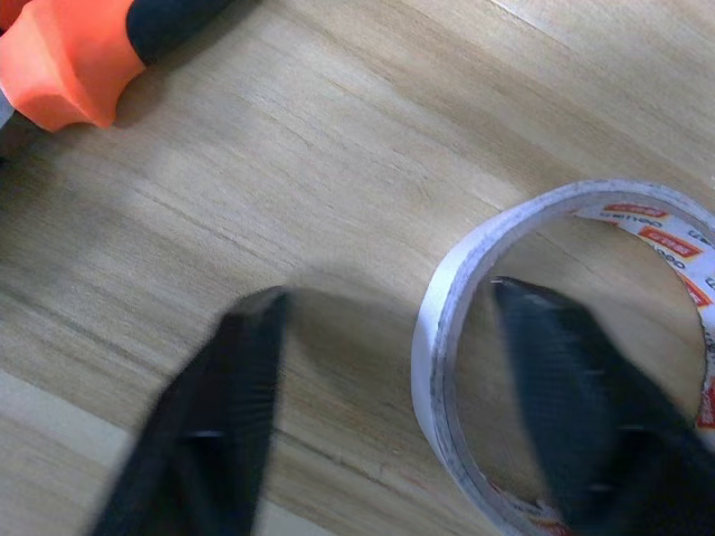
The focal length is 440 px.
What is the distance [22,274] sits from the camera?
0.324ft

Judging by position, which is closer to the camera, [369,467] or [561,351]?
[561,351]

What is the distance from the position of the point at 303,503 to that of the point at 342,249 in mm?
61

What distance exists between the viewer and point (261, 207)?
0.105 m

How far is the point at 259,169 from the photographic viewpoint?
0.105m

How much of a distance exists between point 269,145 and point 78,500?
0.094m

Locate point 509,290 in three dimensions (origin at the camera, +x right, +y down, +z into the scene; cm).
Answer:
(3.5, 0.5, 9.4)

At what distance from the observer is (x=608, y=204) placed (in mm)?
101

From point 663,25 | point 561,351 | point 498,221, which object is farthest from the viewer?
point 663,25

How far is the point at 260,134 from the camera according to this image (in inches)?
4.15

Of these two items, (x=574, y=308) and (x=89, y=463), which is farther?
(x=89, y=463)

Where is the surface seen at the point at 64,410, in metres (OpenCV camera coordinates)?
(-0.066, 0.033, 0.099)

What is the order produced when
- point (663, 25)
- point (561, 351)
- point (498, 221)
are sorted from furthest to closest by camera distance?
point (663, 25) → point (498, 221) → point (561, 351)

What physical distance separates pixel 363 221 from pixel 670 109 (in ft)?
0.297

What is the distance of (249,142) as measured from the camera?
0.105m

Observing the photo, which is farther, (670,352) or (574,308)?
(670,352)

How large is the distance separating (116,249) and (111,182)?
0.62 inches

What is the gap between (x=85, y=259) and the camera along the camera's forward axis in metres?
0.100

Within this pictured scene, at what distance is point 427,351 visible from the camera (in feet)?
0.298

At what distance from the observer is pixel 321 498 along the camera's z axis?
10.3 centimetres

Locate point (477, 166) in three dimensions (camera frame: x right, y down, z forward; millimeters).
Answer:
(33, -26, 111)

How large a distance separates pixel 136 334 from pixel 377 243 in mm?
61

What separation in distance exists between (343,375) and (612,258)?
3.02 inches
